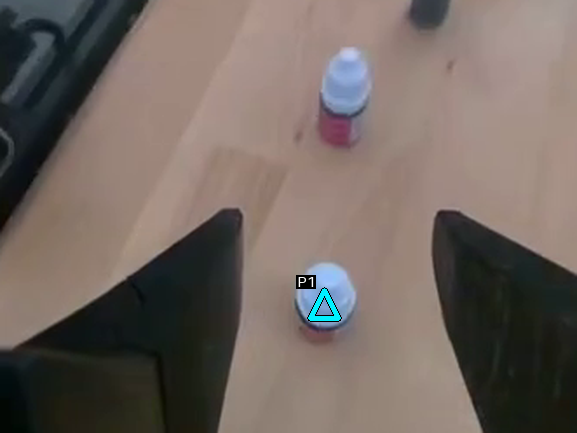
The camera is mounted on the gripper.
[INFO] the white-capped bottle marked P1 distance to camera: 16.5 centimeters
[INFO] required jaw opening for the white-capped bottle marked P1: 2.1 centimeters
